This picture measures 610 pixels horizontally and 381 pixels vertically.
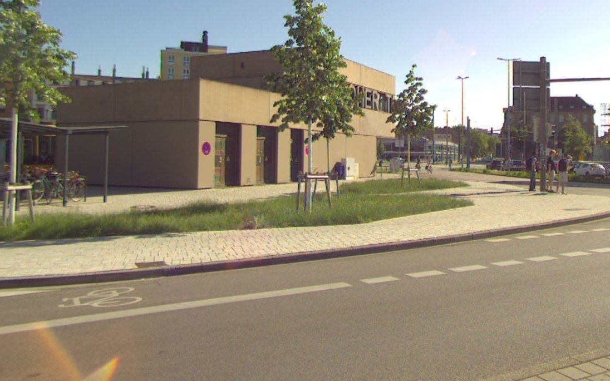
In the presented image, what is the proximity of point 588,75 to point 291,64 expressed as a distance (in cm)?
1884

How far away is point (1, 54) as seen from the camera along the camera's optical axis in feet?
37.6

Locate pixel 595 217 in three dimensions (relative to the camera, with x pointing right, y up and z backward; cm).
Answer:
(693, -64, -1247)

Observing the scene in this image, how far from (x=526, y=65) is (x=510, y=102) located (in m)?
1.95

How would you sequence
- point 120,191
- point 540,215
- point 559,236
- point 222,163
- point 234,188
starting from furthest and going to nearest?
point 222,163
point 234,188
point 120,191
point 540,215
point 559,236

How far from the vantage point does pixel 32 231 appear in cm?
1129

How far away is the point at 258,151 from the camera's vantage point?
28.4 meters

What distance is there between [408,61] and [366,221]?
51.6ft

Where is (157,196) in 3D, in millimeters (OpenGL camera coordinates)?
(-5110, -174, -20164)

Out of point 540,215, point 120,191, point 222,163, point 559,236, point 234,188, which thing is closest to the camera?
point 559,236

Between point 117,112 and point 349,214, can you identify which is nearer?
point 349,214

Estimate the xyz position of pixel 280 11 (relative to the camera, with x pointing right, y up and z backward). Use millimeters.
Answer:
(-603, 4303, -13594)

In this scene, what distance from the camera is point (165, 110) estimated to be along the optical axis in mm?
24572

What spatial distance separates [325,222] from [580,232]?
16.8 feet

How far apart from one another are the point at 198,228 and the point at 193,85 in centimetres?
1365

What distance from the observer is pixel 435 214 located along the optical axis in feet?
41.8

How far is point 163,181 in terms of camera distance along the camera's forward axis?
24792mm

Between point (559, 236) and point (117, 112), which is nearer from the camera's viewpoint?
point (559, 236)

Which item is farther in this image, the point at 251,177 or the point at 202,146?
the point at 251,177

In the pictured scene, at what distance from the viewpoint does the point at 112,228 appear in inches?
450

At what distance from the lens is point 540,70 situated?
80.8 feet

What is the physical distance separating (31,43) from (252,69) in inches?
860

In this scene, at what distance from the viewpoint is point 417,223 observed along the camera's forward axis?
10.9 metres
